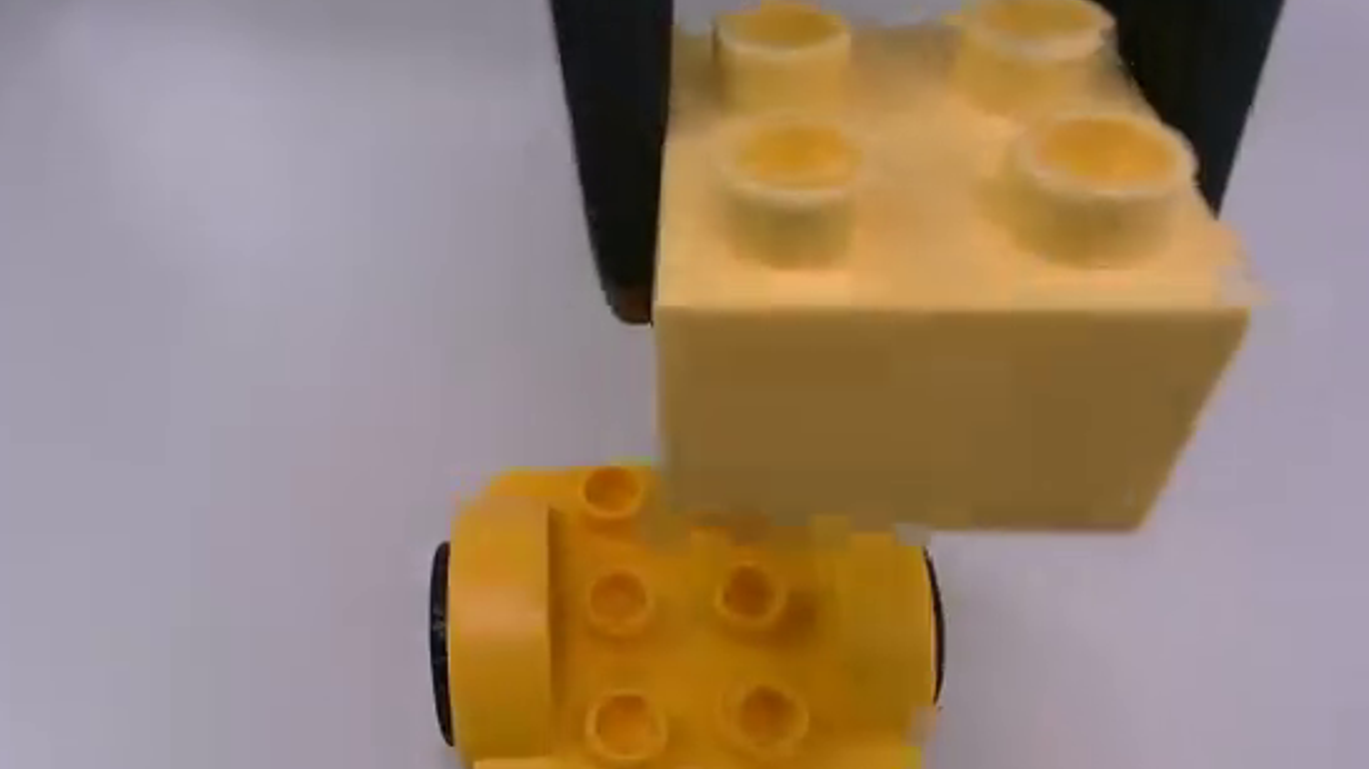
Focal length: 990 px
* **the yellow block at pixel 952,291 z-depth:** 5cm
* **the black wheel at pixel 441,557 z distance from camera:** 12cm
* **the yellow block at pixel 952,291 est. width:** 3cm
* **dist the black wheel at pixel 441,557 to the yellow block at pixel 952,291:** 8cm
